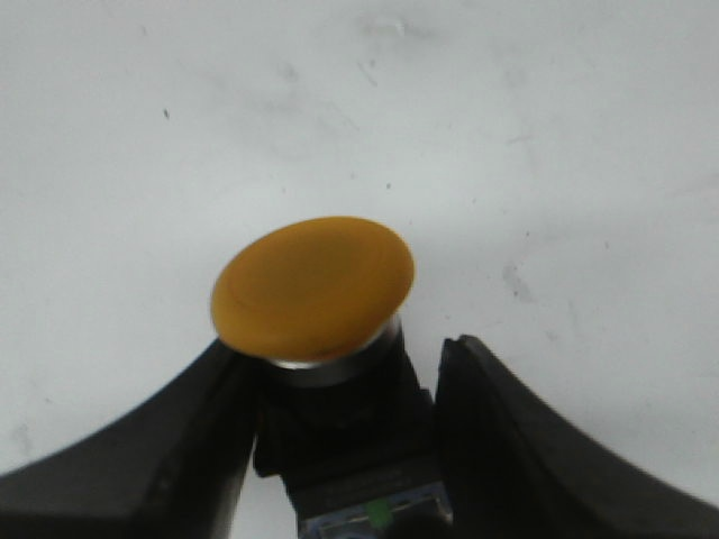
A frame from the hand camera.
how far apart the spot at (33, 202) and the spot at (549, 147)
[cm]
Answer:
18.9 centimetres
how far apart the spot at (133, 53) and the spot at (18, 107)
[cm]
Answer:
4.5 centimetres
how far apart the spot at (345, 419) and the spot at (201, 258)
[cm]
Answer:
11.1 centimetres
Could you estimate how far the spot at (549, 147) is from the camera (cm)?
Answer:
20.6 centimetres
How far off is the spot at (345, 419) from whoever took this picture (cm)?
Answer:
10.7 centimetres
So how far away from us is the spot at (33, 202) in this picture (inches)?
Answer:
7.8 inches
